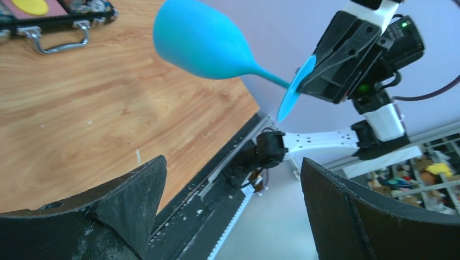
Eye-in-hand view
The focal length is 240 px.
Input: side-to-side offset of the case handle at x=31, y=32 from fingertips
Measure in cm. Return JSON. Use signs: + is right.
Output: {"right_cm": -33}
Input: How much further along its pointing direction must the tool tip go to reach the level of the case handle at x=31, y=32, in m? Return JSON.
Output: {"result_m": 0.28}
